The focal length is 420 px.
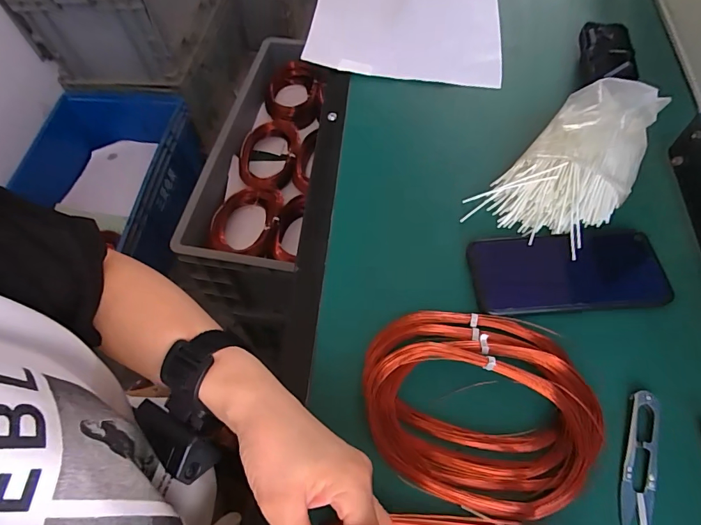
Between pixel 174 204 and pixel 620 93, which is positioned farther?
pixel 174 204

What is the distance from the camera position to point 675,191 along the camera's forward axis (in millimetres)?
444

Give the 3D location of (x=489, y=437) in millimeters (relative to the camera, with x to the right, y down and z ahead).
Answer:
(104, 134, 313)

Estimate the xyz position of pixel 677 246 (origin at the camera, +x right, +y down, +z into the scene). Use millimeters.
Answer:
(303, -13, 404)

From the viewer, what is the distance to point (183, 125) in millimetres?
1304

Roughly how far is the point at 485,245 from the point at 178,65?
123.6cm

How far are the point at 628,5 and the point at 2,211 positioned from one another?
0.811 m

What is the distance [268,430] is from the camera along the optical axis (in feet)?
0.772

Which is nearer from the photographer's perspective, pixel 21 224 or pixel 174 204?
pixel 21 224

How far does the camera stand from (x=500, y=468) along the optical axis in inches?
11.80

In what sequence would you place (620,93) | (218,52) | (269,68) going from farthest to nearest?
(218,52)
(269,68)
(620,93)

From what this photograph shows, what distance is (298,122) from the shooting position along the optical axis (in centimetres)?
98.1

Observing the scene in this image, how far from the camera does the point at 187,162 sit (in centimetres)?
132.8

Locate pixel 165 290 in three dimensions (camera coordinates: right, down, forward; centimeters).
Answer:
(-14.7, 2.3, 32.3)

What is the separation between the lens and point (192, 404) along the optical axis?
0.273m

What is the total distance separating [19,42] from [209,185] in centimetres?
89.4

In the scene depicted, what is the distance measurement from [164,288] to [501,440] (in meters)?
0.285

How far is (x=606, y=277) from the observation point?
1.248 feet

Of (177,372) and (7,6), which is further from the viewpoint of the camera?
(7,6)

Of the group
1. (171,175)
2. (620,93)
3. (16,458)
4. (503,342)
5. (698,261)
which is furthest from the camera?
(171,175)

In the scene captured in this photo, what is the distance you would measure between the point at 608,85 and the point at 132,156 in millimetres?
1455

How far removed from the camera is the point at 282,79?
1.051m

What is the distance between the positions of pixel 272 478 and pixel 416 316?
0.620 ft
